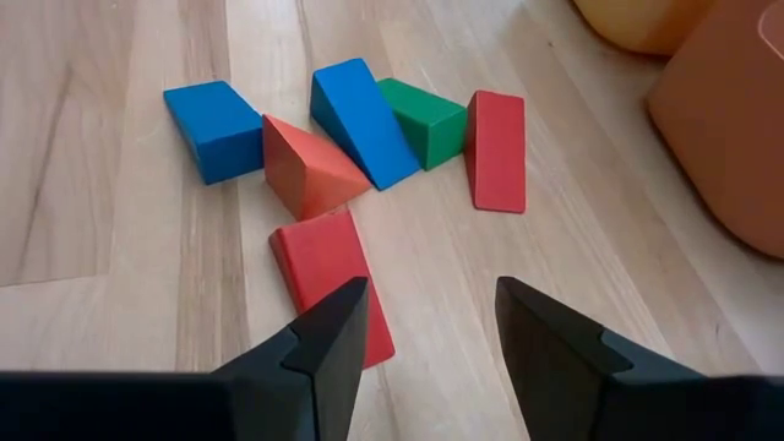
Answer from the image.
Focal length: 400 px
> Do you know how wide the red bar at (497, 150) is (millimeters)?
32 millimeters
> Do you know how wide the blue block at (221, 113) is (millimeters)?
32 millimeters
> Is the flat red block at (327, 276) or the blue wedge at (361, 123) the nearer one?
The flat red block
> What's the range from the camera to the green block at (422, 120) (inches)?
8 inches
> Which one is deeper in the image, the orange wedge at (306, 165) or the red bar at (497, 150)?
The red bar
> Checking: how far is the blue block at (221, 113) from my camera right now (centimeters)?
17 centimeters
